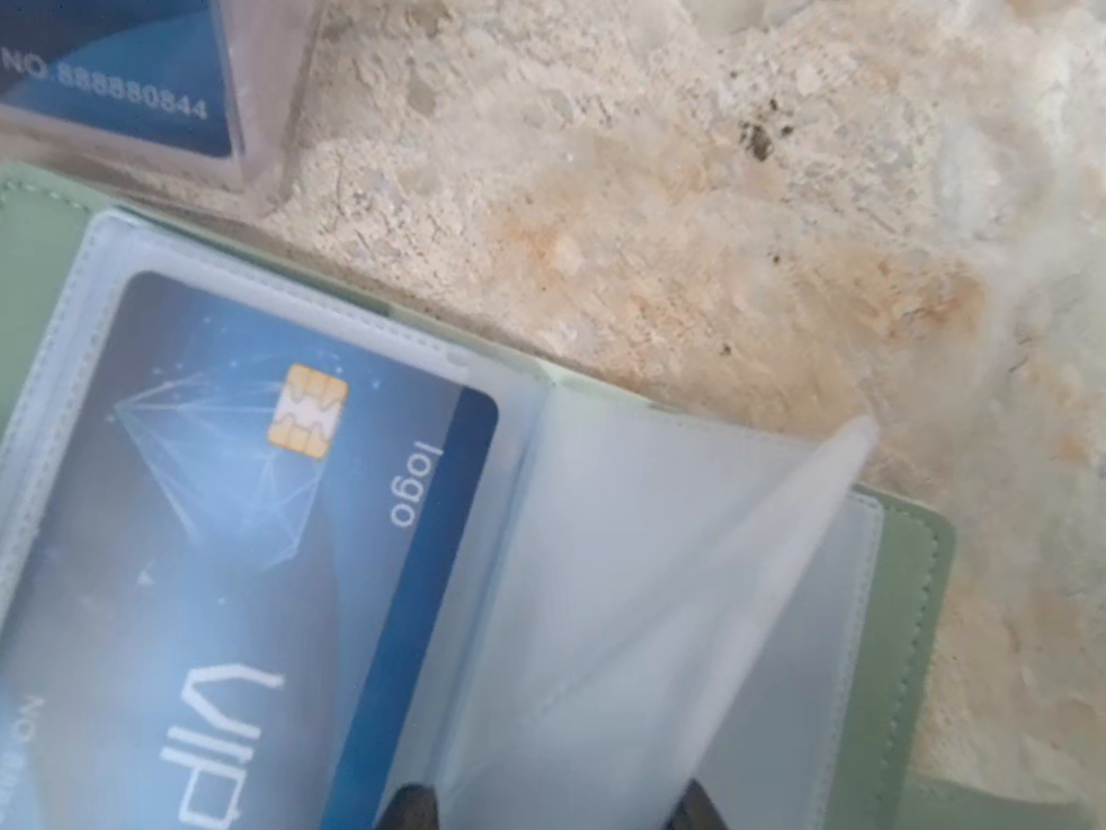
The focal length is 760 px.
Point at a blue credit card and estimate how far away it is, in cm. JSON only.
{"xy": [164, 784], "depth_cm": 10.4}
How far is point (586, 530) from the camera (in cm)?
11.3
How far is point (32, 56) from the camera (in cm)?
10.3
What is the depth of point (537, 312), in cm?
12.7
